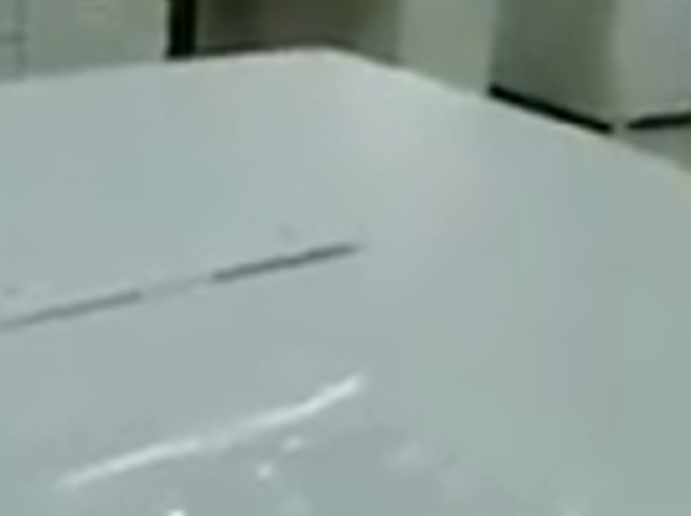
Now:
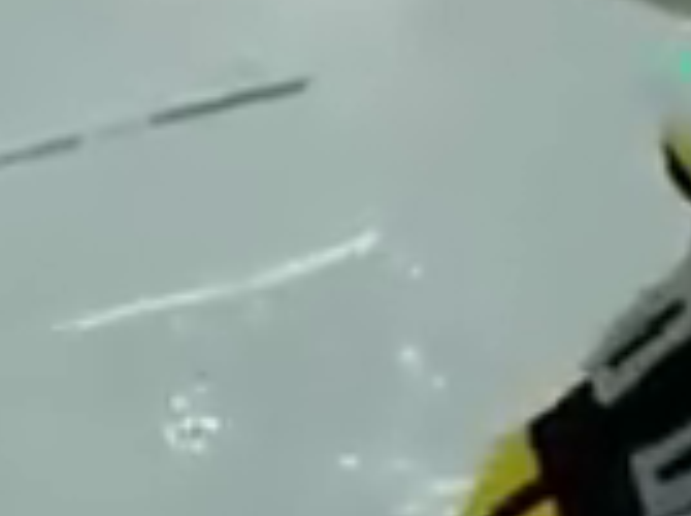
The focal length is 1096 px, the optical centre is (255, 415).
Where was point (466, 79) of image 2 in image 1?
[508, 246]
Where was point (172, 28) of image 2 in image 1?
[232, 185]
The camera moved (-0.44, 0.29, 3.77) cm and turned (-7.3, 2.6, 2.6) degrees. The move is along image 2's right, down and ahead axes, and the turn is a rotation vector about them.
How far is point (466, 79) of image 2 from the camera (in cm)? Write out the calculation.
Same point in image 1: (508, 246)
Lens distortion: too large to triangulate
Estimated depth: about 70.7 cm
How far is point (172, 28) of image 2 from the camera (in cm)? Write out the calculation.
Same point in image 1: (232, 185)
Lens distortion: too large to triangulate
Estimated depth: about 78.3 cm
